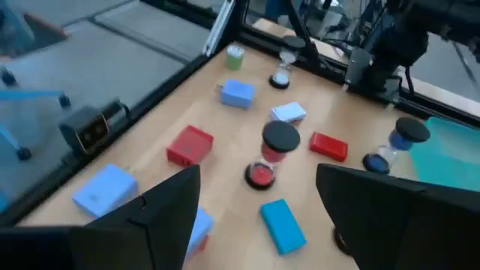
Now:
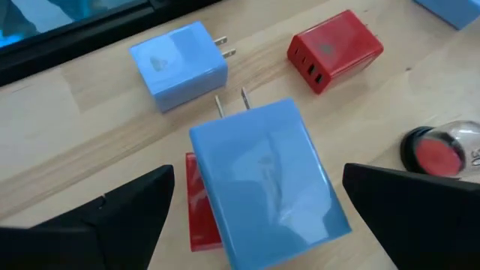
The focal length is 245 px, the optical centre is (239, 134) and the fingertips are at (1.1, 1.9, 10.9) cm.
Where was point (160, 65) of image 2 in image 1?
[93, 198]
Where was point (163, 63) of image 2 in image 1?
[94, 196]
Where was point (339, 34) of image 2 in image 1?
[189, 139]
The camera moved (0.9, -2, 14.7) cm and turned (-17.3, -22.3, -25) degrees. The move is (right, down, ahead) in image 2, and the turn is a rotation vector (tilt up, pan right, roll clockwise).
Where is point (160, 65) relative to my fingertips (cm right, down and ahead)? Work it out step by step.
In image 1: (93, 198)
Lens distortion: small
Corrected for the turn = (93, 198) rotated by (17.3, 22.3, 25) degrees = (204, 81)
Shift in x = 204 - 160 = 44 px
Pixels from centre = 204 - 239 = -35 px
Depth = (focal length * move right - pixels from centre * move ahead) / shift = (245 * 0.9 - (-35) * 14.7) / 44 = (220.5 - (-514.5)) / 44 = 735 / 44 = 16.7 cm
Right of the camera = (x - centre x) * depth / focal length = (160 - 239) * 16.7 / 245 = -5.4 cm
Down from the camera = (y - centre y) * depth / focal length = (65 - 134) * 16.7 / 245 = -4.7 cm
Offset = (right, down, depth) - fingertips = (-5.4, -4.7, 16.7) - (1.1, 1.9, 10.9) = (-6.5, -6.6, 5.8) cm
Between the fingers? no
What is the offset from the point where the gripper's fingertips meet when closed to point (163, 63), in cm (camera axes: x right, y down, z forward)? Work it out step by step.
In image 1: (94, 196)
Lens distortion: small
Corrected for the turn = (94, 196) rotated by (17.3, 22.3, 25) degrees = (206, 80)
Shift in x = 206 - 163 = 43 px
Pixels from centre = 206 - 239 = -33 px
Depth = (focal length * move right - pixels from centre * move ahead) / shift = (245 * 0.9 - (-33) * 14.7) / 43 = (220.5 - (-485.1)) / 43 = 705.6 / 43 = 16.4 cm
Right of the camera = (x - centre x) * depth / focal length = (163 - 239) * 16.4 / 245 = -5.1 cm
Down from the camera = (y - centre y) * depth / focal length = (63 - 134) * 16.4 / 245 = -4.8 cm
Offset = (right, down, depth) - fingertips = (-5.1, -4.8, 16.4) - (1.1, 1.9, 10.9) = (-6.2, -6.7, 5.5) cm
Between the fingers? no
